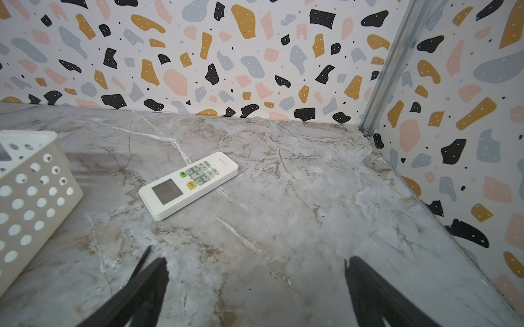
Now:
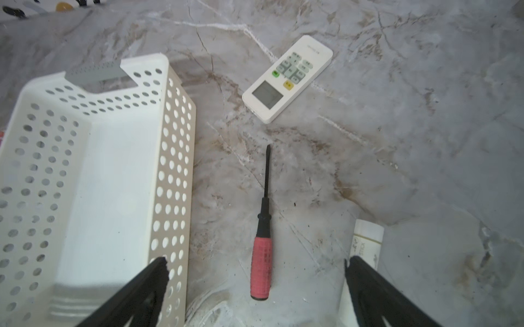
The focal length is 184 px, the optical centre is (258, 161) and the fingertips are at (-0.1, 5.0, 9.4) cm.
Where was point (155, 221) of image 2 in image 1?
out of view
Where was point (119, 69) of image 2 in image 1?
out of view
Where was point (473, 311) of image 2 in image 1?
out of view
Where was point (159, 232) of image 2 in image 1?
out of view
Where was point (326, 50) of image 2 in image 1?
[233, 163]
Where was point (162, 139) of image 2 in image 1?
out of view
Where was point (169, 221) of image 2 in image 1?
out of view
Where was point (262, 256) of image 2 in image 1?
out of view
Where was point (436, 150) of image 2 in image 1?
[327, 263]
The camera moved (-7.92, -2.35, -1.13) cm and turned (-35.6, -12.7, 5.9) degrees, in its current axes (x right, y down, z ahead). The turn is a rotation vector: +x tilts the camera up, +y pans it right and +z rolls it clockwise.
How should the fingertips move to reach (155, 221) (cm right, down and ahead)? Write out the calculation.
Match in image 1: out of view, so can't triangulate
Depth by eye ≈ 17.0 cm
Right of the camera ≈ -9.4 cm
Down from the camera ≈ 5.2 cm
Offset = (right, down, depth) − fingertips = (-9.4, 5.2, 17.0) − (-0.1, 5.0, 9.4) = (-9.3, 0.2, 7.6) cm
Between the fingers? no
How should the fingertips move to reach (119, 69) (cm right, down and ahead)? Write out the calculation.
Match in image 1: out of view, so can't triangulate
Depth by eye ≈ 21.9 cm
Right of the camera ≈ -16.4 cm
Down from the camera ≈ -10.2 cm
Offset = (right, down, depth) − fingertips = (-16.4, -10.2, 21.9) − (-0.1, 5.0, 9.4) = (-16.3, -15.2, 12.5) cm
Between the fingers? no
